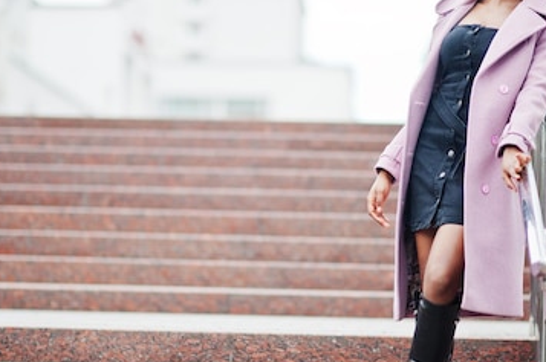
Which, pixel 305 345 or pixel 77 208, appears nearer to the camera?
pixel 305 345

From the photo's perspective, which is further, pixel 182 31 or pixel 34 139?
pixel 182 31

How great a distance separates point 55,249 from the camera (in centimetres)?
696

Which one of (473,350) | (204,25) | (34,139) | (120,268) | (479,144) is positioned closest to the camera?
(479,144)

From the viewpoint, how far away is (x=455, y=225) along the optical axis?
3.87 m

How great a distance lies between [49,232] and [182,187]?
57.0 inches

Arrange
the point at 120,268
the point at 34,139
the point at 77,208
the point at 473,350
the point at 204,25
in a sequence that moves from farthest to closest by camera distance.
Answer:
the point at 204,25 → the point at 34,139 → the point at 77,208 → the point at 120,268 → the point at 473,350

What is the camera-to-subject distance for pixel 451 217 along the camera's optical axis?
3877 millimetres

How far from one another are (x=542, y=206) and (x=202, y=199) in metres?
3.58

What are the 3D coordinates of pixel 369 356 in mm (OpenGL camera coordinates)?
(404, -737, -4737)

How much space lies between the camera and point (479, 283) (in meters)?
3.77

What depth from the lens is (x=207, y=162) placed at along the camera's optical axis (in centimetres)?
879

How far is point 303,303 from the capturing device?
6.07m

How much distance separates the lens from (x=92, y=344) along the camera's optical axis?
480 centimetres

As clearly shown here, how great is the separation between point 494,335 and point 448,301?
3.63ft

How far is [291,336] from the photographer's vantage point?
4.77m

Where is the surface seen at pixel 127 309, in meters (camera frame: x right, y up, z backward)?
(-0.79, -0.69, -6.09)

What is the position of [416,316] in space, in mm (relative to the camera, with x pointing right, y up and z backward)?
(503, -476, -3957)

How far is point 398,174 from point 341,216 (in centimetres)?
349

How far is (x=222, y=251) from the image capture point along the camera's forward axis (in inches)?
273

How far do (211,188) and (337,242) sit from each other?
1612mm

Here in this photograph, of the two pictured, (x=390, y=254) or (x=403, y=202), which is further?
(x=390, y=254)

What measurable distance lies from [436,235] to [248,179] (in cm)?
446
